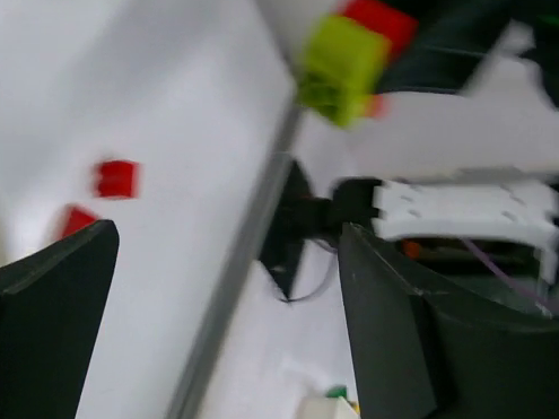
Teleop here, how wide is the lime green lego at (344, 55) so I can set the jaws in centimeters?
3.7
